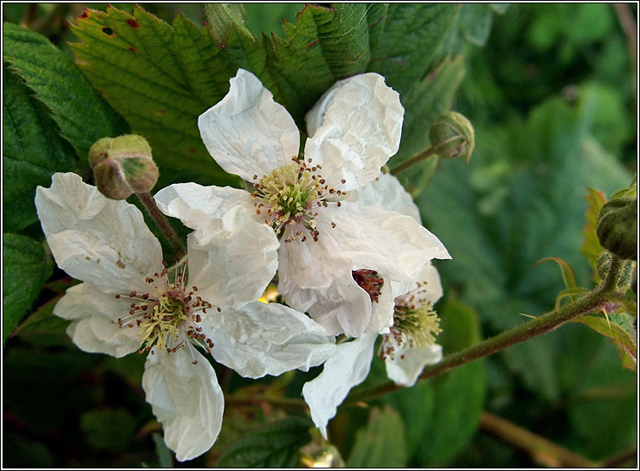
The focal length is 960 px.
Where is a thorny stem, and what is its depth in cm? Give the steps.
Location: (512, 334)
Opposite edges: (347, 403), (615, 286)
Size in the image = sqrt((615 - 347)**2 + (403 - 286)**2) = 292 px
Actual size ~ 2.8 cm
Distance = focal length * actual size / size in the image = 960 * 2.8 / 292 = 9.2 cm
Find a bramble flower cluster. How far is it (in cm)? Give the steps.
Location: (241, 251)
Opposite edges: (69, 326), (414, 208)
Size in the image = sqrt((414 - 69)**2 + (326 - 208)**2) = 365 px
Actual size ~ 3.4 cm
Distance = focal length * actual size / size in the image = 960 * 3.4 / 365 = 8.9 cm
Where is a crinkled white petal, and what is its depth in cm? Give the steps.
Location: (96, 235)
Opposite edges: (39, 186), (145, 276)
Size in the image = sqrt((145 - 39)**2 + (276 - 186)**2) = 139 px
Actual size ~ 1.3 cm
Distance = focal length * actual size / size in the image = 960 * 1.3 / 139 = 9.0 cm
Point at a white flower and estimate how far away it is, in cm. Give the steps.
Location: (175, 305)
Opposite edges: (35, 201), (279, 373)
Size in the image = sqrt((279 - 35)**2 + (373 - 201)**2) = 299 px
Actual size ~ 2.8 cm
Distance = focal length * actual size / size in the image = 960 * 2.8 / 299 = 9.0 cm
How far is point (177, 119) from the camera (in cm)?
9.8
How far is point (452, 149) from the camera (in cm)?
10.0
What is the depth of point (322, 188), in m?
0.092
